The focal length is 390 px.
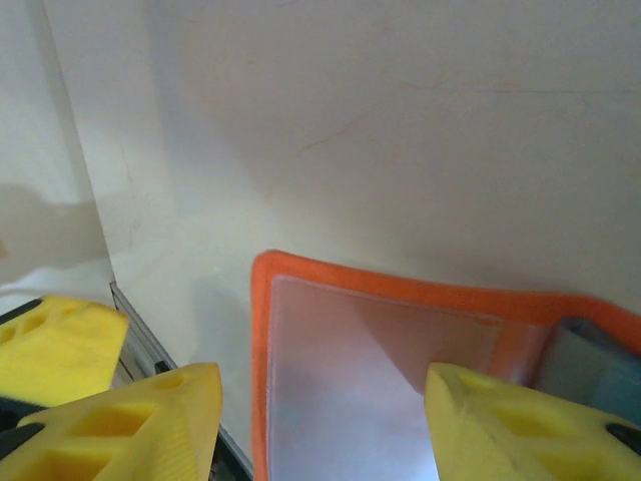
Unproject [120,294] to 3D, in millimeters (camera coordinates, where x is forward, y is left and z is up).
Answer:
(581, 294, -79)

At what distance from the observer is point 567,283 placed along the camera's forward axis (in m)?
0.086

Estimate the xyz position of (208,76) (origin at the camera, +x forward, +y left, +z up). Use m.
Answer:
(0.187, 0.052, 0.078)

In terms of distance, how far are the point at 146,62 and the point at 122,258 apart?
12.42 inches

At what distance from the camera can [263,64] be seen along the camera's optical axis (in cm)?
15.0

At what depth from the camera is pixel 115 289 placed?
598 millimetres

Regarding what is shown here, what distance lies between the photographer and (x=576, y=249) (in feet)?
0.272

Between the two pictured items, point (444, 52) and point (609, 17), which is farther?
point (444, 52)

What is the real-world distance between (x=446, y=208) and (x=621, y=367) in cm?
5.1

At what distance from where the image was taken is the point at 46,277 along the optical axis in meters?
0.555

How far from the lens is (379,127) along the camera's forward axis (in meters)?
0.115

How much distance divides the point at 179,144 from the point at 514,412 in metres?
0.224

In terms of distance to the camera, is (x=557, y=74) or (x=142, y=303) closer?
(x=557, y=74)

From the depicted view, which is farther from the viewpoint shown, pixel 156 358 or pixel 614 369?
pixel 156 358

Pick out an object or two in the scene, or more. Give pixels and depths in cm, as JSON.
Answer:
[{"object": "card holder", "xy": [401, 301], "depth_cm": 11.4}]

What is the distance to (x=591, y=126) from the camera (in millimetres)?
75

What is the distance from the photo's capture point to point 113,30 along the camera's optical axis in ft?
0.916

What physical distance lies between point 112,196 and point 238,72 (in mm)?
341
